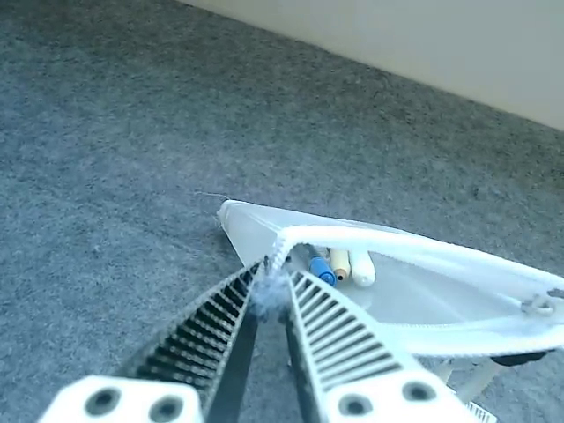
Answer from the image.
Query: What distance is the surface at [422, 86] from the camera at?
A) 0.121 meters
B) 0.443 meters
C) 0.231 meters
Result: B)
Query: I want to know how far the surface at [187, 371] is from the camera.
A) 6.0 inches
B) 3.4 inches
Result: B)
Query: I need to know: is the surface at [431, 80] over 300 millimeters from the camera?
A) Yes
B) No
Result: A)
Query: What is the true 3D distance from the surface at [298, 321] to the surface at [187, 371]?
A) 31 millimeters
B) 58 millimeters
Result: A)
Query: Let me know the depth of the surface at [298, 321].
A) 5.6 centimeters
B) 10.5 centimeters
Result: B)
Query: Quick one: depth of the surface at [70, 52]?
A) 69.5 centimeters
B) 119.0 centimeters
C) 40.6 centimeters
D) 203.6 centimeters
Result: C)
